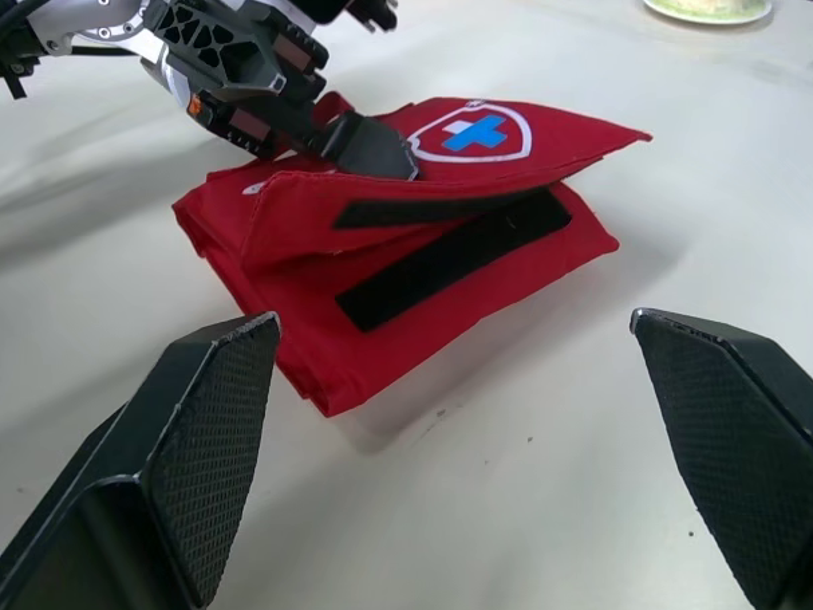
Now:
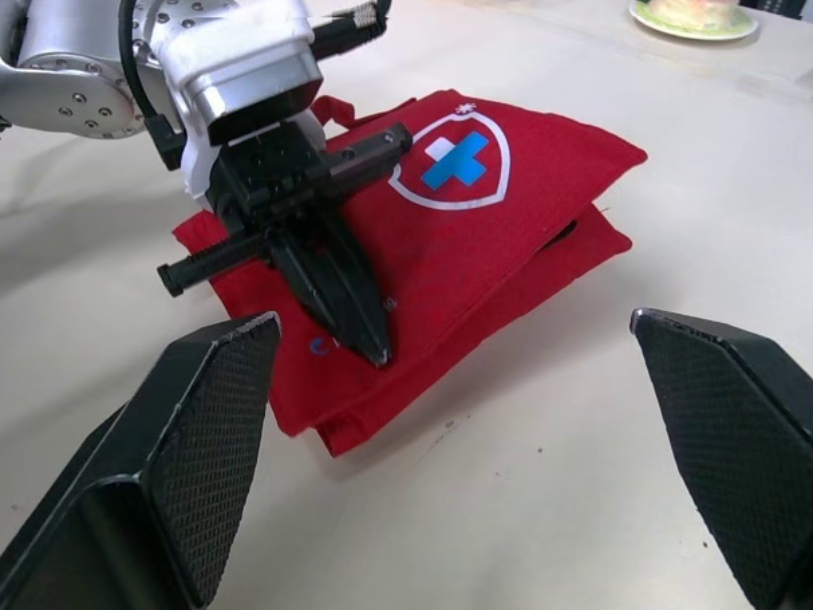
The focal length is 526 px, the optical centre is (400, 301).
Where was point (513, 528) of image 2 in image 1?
[508, 512]
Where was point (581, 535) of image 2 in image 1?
[575, 519]
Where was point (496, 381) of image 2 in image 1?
[494, 369]
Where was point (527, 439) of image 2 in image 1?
[523, 425]
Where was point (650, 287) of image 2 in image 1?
[650, 276]
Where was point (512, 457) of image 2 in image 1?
[508, 443]
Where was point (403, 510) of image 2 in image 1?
[401, 493]
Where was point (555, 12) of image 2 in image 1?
out of view
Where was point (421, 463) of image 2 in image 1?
[419, 448]
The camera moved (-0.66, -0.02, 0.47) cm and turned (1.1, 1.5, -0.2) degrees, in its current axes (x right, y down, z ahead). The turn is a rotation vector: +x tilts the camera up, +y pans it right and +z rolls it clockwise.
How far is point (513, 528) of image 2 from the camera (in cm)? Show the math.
Match in image 1: (508, 512)
Lens distortion: small
With the camera's turn undone = (508, 512) rotated by (-1.1, -1.5, 0.2) degrees = (494, 523)
Shift in x = 494 - 513 = -19 px
Pixels from centre = 494 - 400 = 94 px
Depth = (focal length * move right - pixels from centre * move ahead) / shift = (526 * (-0.66) - 94 * 0.47) / (-19) = (-347.16 - 44.18) / (-19) = -391.34 / (-19) = 20.6 cm
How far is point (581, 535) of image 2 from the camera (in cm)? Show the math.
Match in image 1: (575, 519)
Lens distortion: small
With the camera's turn undone = (575, 519) rotated by (-1.1, -1.5, 0.2) degrees = (560, 530)
Shift in x = 560 - 581 = -21 px
Pixels from centre = 560 - 400 = 160 px
Depth = (focal length * move right - pixels from centre * move ahead) / shift = (526 * (-0.66) - 160 * 0.47) / (-21) = (-347.16 - 75.2) / (-21) = -422.36 / (-21) = 20.1 cm
